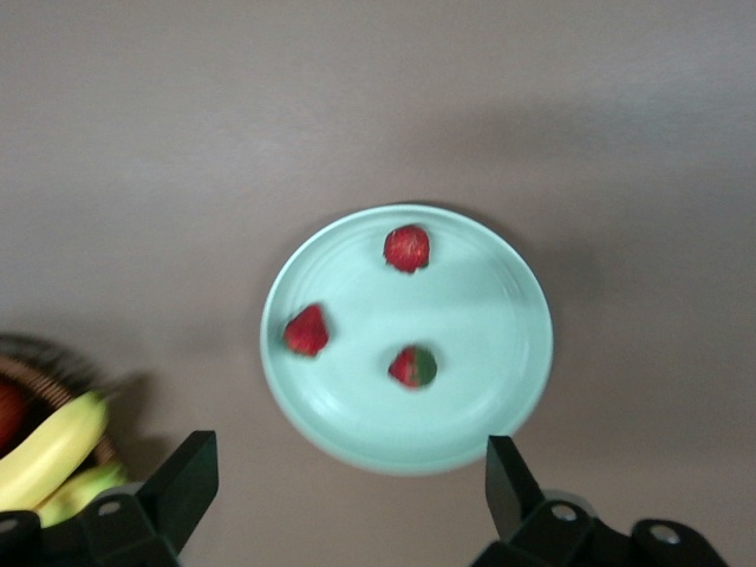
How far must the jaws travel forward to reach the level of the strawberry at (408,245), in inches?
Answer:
5.7 in or so.
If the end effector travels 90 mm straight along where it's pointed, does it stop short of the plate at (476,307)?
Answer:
yes
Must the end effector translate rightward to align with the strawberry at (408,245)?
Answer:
yes
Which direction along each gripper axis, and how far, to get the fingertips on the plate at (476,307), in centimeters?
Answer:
You'd move 7.7 cm to the right, 3.5 cm up and 16.4 cm forward.
